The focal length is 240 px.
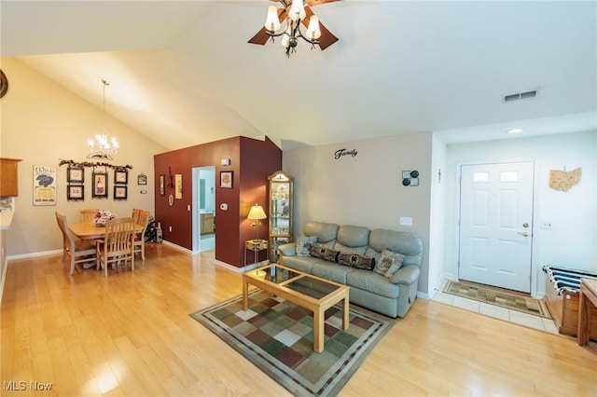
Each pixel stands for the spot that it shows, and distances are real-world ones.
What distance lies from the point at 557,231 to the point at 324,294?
138 inches

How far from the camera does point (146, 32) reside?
2.85 m

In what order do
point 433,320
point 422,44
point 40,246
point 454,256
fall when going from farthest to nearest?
point 40,246
point 454,256
point 433,320
point 422,44

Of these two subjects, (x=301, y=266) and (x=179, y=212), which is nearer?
(x=301, y=266)

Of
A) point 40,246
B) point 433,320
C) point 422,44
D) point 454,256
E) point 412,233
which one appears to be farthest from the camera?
point 40,246

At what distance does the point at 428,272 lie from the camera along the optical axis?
3.43 meters

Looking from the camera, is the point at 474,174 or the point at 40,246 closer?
the point at 474,174

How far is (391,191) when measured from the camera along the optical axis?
371 centimetres

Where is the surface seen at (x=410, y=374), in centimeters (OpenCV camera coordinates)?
(95, 149, 205)

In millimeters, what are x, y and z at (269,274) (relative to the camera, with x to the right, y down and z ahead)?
(-377, 975, 3098)

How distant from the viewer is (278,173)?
4695 millimetres

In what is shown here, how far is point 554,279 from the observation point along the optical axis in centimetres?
302

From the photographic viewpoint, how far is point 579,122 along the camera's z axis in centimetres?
287

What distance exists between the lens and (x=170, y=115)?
16.9 ft

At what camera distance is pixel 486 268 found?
3.94 meters

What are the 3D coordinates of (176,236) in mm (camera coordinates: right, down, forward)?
(-3089, 959, 6129)

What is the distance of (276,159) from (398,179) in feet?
8.14

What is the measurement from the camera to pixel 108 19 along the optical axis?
242cm

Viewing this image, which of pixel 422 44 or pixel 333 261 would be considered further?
pixel 333 261

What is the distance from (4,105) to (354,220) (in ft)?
24.1

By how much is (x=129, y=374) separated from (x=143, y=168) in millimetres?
6089

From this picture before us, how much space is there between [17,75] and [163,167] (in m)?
3.16

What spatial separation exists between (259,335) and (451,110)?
11.2 ft
